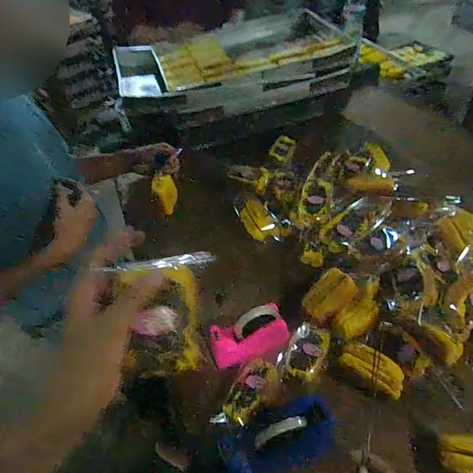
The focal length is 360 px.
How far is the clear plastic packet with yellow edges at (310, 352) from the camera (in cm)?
67.8
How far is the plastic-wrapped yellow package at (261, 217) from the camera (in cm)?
91.3
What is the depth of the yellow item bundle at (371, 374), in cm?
66.3
